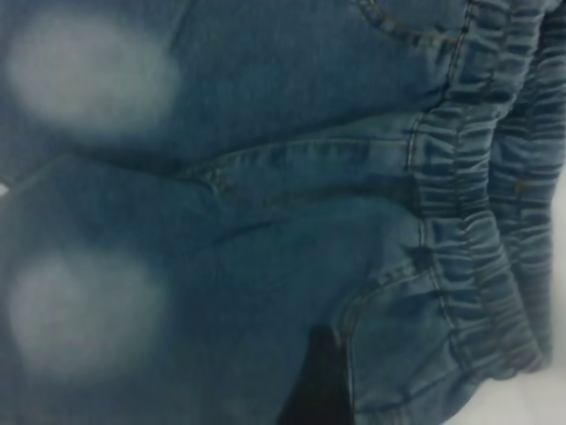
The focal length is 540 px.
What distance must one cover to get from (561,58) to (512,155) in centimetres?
6.2

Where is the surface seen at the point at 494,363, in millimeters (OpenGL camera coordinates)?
(127, -85, -320)

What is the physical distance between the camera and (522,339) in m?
0.313

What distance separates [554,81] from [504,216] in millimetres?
84

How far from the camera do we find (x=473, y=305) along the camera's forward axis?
321mm

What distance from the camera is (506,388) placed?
0.326 meters

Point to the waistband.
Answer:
[478, 220]

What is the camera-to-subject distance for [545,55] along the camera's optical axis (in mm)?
321

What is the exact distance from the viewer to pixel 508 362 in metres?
0.317

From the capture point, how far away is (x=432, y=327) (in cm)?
33.0

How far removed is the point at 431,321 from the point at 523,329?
51mm

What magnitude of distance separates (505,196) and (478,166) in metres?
0.027

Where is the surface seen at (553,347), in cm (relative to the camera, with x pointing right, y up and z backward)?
(15.9, -7.4, -31.4)

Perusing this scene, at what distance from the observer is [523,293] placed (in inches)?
12.52

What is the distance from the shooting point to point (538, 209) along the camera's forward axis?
0.317 m
